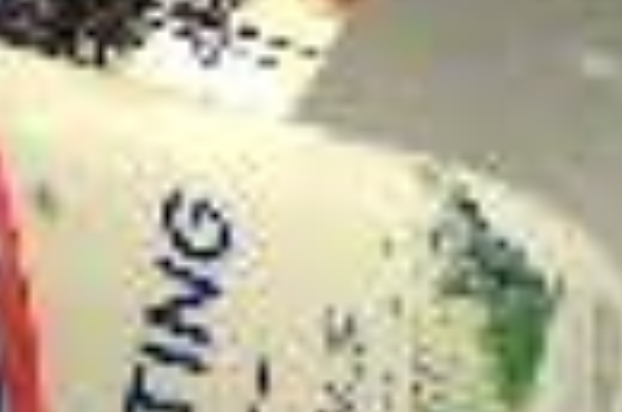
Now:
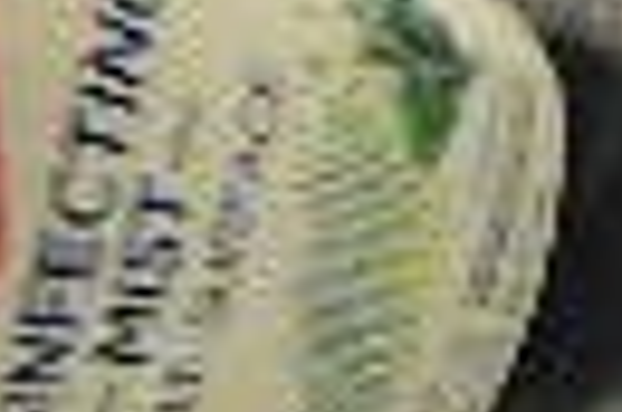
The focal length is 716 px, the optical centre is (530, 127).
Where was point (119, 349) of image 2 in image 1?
moved
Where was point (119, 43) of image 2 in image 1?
moved
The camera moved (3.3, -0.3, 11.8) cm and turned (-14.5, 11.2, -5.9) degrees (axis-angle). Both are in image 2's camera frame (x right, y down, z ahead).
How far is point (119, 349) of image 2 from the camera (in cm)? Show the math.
Match in image 1: it moved, so can't triangulate
Depth ≈ 6.2 cm
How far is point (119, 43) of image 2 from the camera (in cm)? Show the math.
Match in image 1: it moved, so can't triangulate
Depth ≈ 6.3 cm
